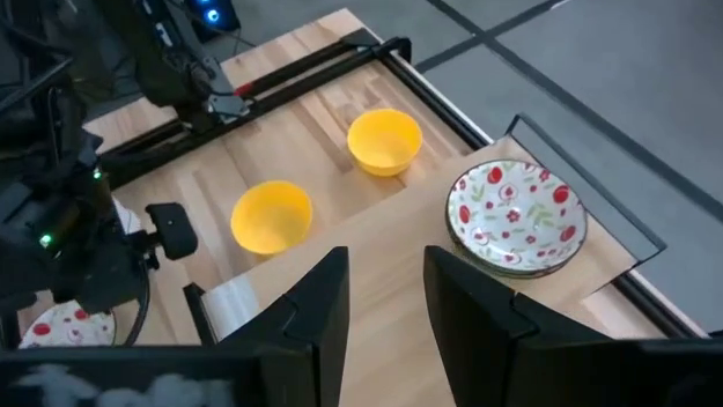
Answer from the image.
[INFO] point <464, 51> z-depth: 2110 mm
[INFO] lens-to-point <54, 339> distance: 484 mm
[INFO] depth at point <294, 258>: 402 mm
